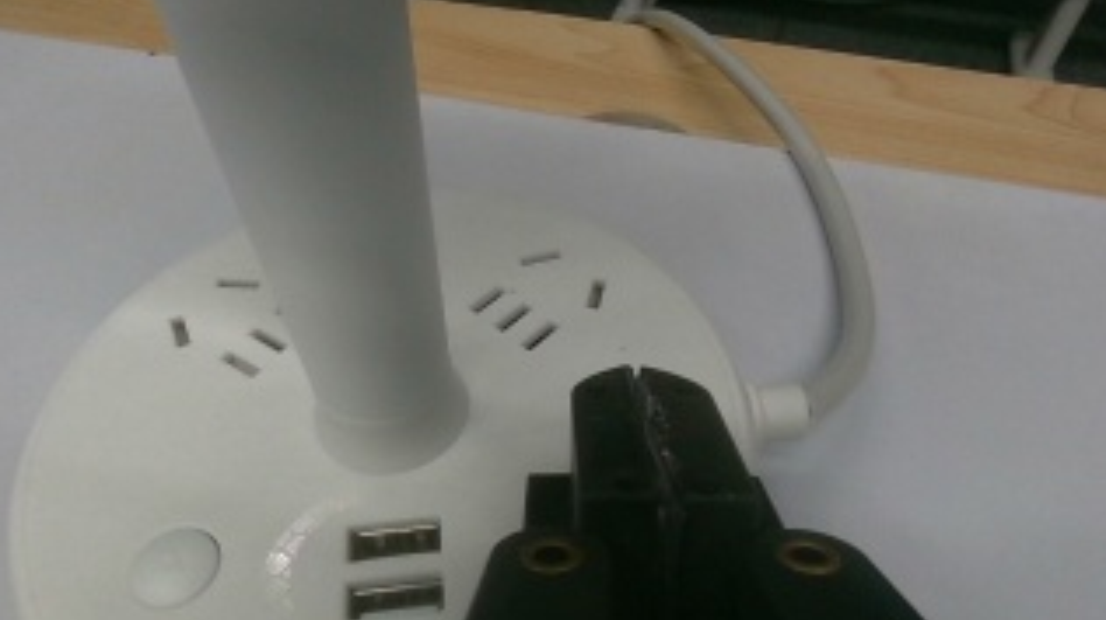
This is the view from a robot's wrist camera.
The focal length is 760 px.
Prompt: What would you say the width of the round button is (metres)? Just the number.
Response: 0.012

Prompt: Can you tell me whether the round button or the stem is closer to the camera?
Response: stem

